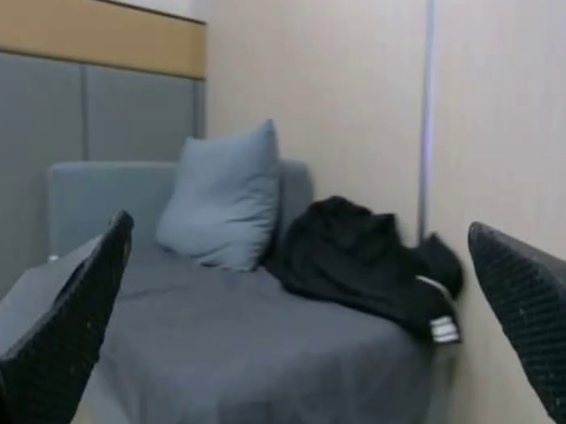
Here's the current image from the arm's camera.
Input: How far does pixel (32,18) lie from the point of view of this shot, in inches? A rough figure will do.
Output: 58
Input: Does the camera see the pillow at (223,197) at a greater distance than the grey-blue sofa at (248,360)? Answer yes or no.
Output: Yes.
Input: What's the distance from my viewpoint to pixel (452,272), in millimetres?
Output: 994
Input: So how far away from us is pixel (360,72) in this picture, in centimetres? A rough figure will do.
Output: 125
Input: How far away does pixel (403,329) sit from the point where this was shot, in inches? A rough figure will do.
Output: 33
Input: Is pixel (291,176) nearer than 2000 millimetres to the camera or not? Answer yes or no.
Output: Yes.
